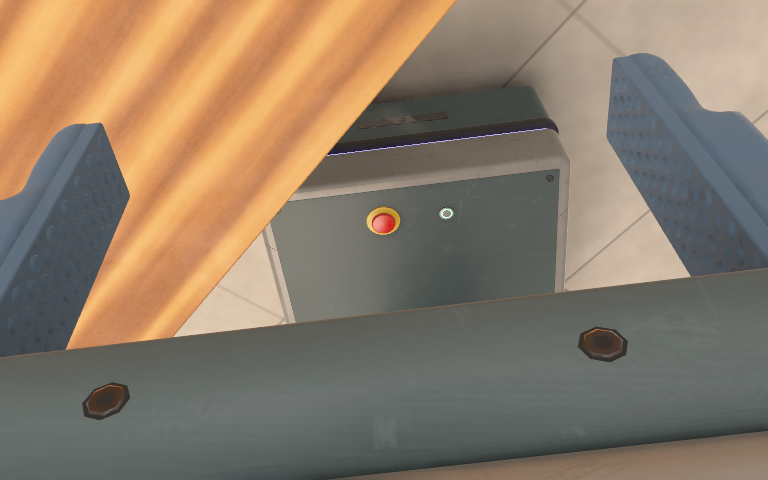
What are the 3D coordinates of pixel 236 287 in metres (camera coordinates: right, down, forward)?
(-0.290, 0.093, 1.416)

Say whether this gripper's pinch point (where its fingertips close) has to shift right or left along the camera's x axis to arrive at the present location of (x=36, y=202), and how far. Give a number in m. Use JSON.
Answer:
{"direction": "left", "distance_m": 0.058}

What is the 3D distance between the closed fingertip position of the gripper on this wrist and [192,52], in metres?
0.228

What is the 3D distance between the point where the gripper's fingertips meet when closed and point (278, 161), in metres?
0.244

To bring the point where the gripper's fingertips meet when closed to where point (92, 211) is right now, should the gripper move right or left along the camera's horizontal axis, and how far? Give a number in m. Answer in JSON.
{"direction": "left", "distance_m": 0.054}

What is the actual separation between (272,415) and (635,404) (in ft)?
0.111

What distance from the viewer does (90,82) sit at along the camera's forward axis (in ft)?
1.202

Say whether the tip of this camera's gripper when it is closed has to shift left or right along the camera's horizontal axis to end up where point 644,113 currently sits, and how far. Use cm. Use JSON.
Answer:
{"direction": "right", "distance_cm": 5.6}

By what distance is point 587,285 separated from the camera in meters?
1.460

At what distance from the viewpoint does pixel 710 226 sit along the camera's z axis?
4.47 inches

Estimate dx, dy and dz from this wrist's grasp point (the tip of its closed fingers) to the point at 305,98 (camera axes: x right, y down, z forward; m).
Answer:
(-0.036, -0.049, 0.216)

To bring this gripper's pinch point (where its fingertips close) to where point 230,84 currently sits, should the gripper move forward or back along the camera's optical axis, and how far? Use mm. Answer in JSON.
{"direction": "forward", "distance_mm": 209}

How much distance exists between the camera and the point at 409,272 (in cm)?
107.7

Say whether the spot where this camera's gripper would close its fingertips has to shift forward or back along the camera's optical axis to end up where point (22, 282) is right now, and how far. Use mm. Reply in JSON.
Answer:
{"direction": "back", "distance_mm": 45}

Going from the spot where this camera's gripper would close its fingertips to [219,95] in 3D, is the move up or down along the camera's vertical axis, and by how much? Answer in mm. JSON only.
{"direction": "up", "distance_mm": 50}

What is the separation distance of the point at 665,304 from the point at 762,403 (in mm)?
14

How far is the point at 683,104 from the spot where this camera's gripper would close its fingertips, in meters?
0.067

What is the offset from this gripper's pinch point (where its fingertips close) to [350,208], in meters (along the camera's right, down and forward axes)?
(-0.041, -0.019, 0.841)

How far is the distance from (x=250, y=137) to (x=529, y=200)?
0.679m

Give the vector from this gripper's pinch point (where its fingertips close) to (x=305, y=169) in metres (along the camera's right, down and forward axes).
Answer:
(-0.039, -0.015, 0.242)
